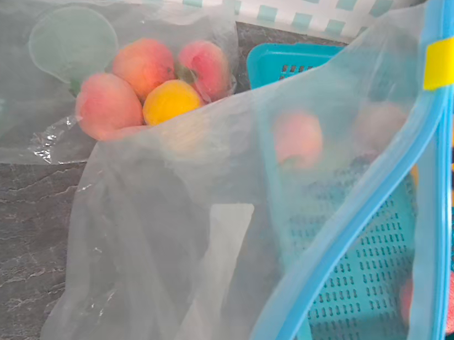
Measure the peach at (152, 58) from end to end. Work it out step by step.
Real size: about 6.1 cm
Edges: (128, 83), (165, 46)
Apparent size = sqrt((165 - 128)^2 + (83 - 46)^2) = 52 px
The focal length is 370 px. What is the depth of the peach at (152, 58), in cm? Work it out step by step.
Depth = focal length * real size / apparent size = 370 * 6.1 / 52 = 43.4 cm
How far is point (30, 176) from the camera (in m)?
0.40
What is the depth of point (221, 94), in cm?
44.5
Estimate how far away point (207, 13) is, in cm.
55.3
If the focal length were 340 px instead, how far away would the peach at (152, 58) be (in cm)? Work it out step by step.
Depth = focal length * real size / apparent size = 340 * 6.1 / 52 = 39.9 cm
